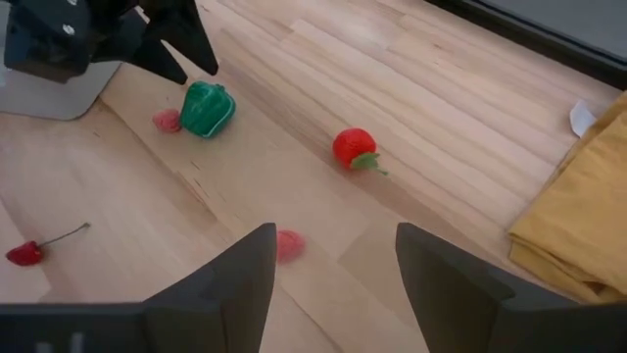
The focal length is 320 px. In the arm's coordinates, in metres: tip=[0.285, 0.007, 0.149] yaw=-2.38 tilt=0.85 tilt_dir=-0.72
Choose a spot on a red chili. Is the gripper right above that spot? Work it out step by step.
Red chili: pixel (24, 252)
Going straight down, the gripper lands at: (343, 299)
Error right in the image ≈ -0.278 m
Error up in the image ≈ 0.037 m
Image right, in the arm's axes = (cos(yaw), sin(yaw)) = (cos(-2.38), sin(-2.38)) = (-0.724, -0.690)
Image up, in the arm's axes = (-sin(yaw), cos(yaw)) = (0.690, -0.724)
Move = error right × image right + error up × image up = -0.278 × (-0.724, -0.690) + 0.037 × (0.690, -0.724) = (0.227, 0.165) m
Goal = tip + move = (0.285, 0.007) + (0.227, 0.165) = (0.512, 0.172) m
Length of the move = √(0.227² + 0.165²) = 0.281 m
Lined up (within 0.02 m)? 0.281 ≥ 0.02, so no
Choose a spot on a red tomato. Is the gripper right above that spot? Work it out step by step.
Red tomato: pixel (354, 147)
Going straight down, the gripper lands at: (343, 299)
Error right in the image ≈ 0.015 m
Error up in the image ≈ 0.126 m
Image right, in the arm's axes = (cos(yaw), sin(yaw)) = (cos(-2.38), sin(-2.38)) = (-0.724, -0.690)
Image up, in the arm's axes = (-sin(yaw), cos(yaw)) = (0.690, -0.724)
Move = error right × image right + error up × image up = 0.015 × (-0.724, -0.690) + 0.126 × (0.690, -0.724) = (0.076, -0.102) m
Goal = tip + move = (0.285, 0.007) + (0.076, -0.102) = (0.361, -0.095) m
Length of the move = √(0.076² + (-0.102)²) = 0.127 m
Lined up (within 0.02 m)? 0.127 ≥ 0.02, so no
